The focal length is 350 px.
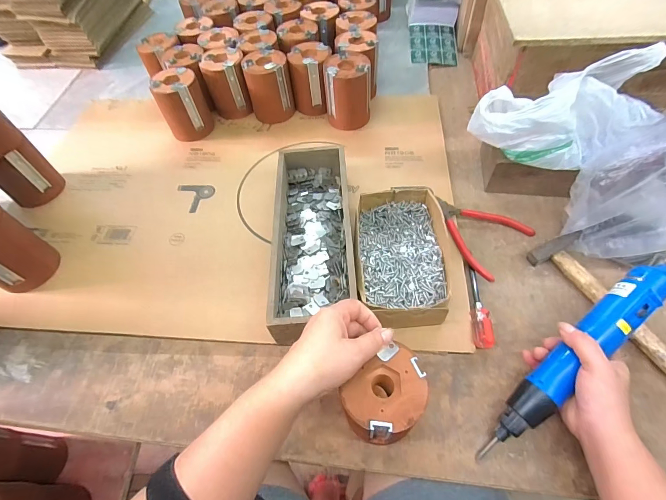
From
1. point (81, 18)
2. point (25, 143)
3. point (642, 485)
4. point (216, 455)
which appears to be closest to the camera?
point (216, 455)

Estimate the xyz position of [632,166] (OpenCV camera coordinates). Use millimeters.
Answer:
(330, -92, 383)

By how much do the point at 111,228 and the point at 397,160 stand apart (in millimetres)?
474

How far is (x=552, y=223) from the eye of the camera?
511 mm

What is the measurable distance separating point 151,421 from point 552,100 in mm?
601

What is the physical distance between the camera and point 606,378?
320 millimetres

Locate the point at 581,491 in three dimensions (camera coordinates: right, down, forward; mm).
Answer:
(239, 231, 333)

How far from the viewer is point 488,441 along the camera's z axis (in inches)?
14.15

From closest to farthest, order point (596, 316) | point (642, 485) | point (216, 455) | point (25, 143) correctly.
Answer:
1. point (216, 455)
2. point (642, 485)
3. point (596, 316)
4. point (25, 143)

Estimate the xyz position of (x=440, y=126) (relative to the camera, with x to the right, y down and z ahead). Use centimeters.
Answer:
(19.5, -22.3, 62.7)

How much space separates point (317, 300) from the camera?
41.9 centimetres

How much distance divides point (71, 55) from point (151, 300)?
0.702m

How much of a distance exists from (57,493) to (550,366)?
2.126 feet

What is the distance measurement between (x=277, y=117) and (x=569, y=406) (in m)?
0.617

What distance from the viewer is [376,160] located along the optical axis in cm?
59.0

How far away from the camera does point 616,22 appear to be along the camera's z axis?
0.417 meters

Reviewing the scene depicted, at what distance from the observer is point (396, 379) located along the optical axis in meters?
0.313

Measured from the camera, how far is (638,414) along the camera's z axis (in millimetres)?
365

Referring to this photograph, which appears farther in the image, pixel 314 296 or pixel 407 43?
pixel 407 43

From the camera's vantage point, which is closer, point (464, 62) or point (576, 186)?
point (576, 186)

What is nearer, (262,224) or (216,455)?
(216,455)

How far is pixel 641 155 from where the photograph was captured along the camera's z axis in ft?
1.232

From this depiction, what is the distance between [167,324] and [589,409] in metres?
0.475
